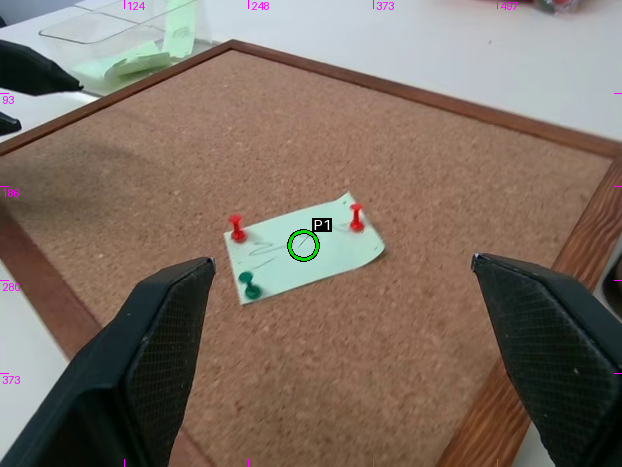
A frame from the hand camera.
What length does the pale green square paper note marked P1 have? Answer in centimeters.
7.7 cm
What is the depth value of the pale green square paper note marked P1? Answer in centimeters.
20.3 cm
